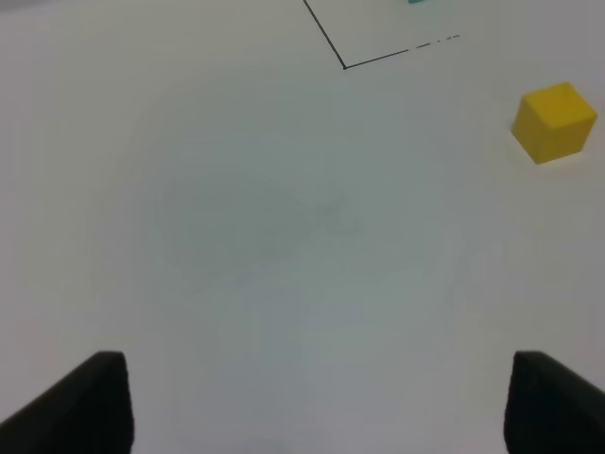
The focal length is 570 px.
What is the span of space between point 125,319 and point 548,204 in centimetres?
30.0

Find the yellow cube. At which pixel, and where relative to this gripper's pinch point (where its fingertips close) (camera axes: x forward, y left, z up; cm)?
(555, 122), offset (29.0, -17.4, 10.7)

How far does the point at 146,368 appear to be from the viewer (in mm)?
347

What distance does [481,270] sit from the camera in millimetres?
380

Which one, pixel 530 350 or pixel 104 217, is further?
pixel 104 217

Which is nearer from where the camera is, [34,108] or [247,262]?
[247,262]

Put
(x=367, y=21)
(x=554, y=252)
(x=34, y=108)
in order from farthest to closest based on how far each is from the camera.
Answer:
1. (x=367, y=21)
2. (x=34, y=108)
3. (x=554, y=252)

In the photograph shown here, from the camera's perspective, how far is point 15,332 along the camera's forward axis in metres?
0.364

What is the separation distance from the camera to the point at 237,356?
1.145 ft

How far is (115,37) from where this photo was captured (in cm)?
54.0

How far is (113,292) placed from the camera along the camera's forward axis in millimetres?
379

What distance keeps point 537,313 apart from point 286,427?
170 mm

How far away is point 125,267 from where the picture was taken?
1.281ft

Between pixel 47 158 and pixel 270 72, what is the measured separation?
0.197 meters

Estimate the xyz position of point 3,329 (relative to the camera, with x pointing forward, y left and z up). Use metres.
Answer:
(0.366, 0.192, -0.062)

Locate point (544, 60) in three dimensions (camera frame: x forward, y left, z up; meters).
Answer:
(0.504, -0.206, 0.148)

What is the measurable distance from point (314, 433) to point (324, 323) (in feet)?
0.223

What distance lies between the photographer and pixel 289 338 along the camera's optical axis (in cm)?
35.5
